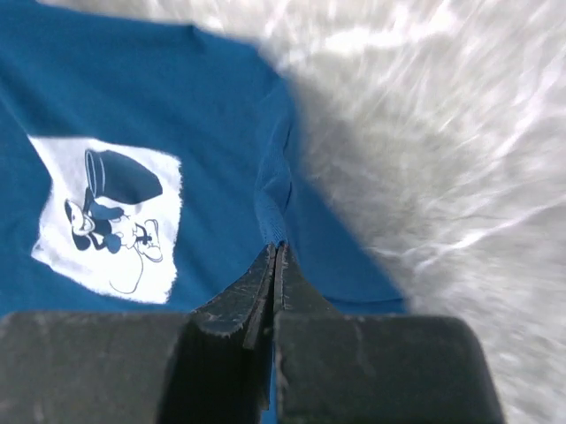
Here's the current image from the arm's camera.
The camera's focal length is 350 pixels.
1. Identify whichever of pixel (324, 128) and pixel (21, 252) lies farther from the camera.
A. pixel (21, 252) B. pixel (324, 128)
A
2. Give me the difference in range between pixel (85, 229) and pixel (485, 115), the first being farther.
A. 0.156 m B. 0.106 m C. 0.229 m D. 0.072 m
B
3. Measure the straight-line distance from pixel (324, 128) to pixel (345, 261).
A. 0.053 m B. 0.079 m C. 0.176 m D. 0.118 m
D
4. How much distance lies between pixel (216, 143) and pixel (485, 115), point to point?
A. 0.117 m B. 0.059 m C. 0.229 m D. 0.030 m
C
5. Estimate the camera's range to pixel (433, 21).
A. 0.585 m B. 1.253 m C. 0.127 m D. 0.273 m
D
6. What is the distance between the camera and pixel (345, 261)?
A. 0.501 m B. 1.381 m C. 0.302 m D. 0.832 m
C
